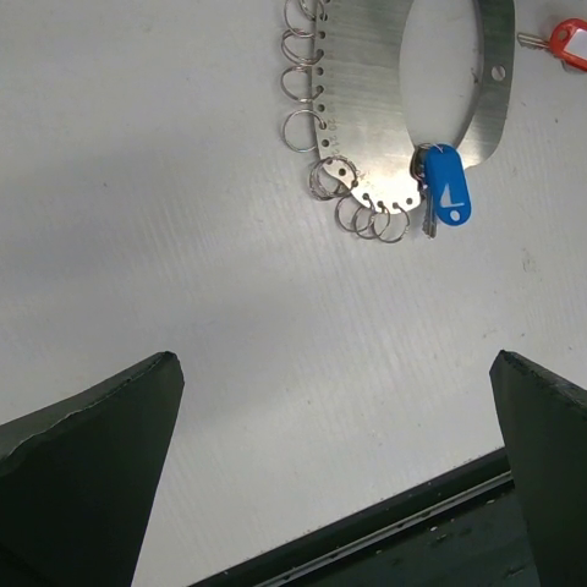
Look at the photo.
**State whether the bright blue key appears left or right of the gripper.**
right

**What is the distance between the camera and the bright blue key (cm)?**
29.9cm

